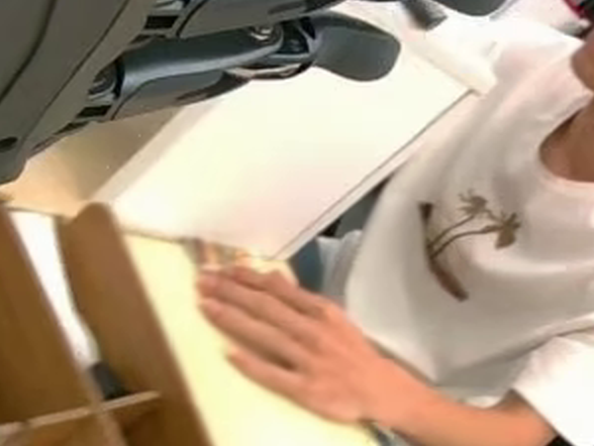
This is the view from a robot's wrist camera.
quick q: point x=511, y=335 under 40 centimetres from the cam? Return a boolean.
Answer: false
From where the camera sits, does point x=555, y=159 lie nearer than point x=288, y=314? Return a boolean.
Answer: false
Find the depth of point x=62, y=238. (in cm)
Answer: 36.2 centimetres
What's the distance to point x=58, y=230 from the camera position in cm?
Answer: 36.4 centimetres
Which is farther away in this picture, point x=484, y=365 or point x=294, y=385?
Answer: point x=484, y=365
